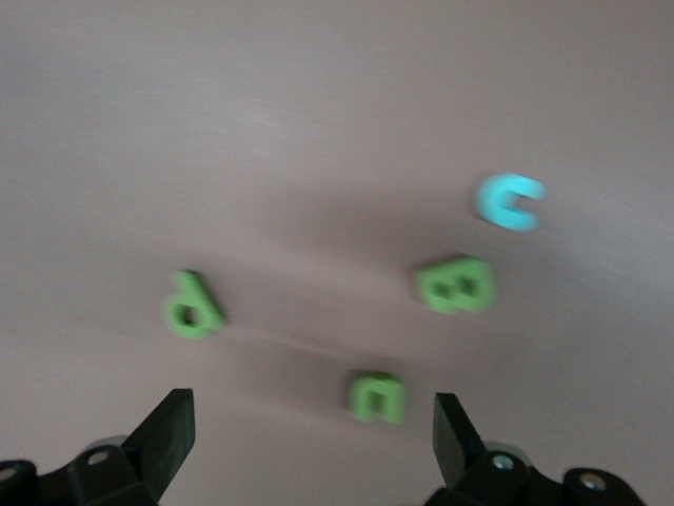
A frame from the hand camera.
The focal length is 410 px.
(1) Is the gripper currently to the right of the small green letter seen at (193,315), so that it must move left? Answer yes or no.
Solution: Yes.
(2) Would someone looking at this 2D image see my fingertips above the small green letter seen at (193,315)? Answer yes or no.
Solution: No.
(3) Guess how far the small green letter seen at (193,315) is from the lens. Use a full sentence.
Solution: The scene depth at the small green letter seen at (193,315) is 21.3 cm.
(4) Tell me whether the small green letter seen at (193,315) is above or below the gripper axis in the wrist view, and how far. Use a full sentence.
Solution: In the tool frame, the up-or-down offset from the tool line to the small green letter seen at (193,315) is 2.7 cm up.
